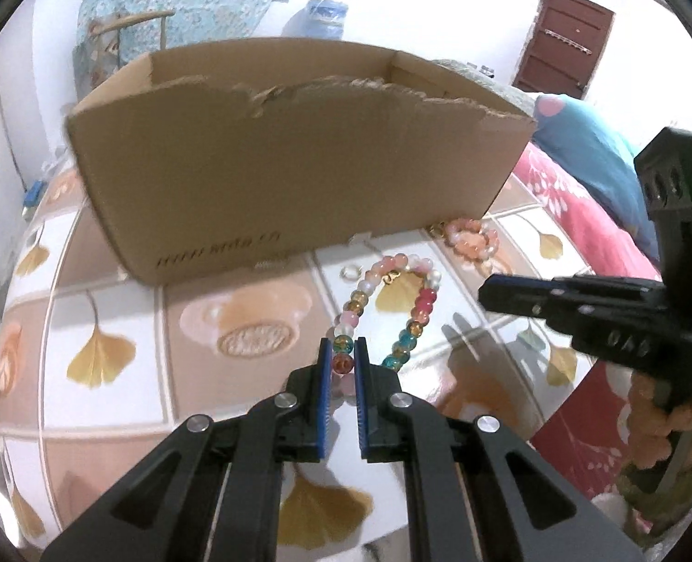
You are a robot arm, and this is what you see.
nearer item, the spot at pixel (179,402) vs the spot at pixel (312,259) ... The spot at pixel (179,402)
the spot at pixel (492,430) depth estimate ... 6.2 centimeters
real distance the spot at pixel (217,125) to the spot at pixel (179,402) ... 12.4 centimeters
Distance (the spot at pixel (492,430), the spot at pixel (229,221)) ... 14.1 centimeters
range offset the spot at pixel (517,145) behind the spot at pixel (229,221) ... 4.3 centimeters
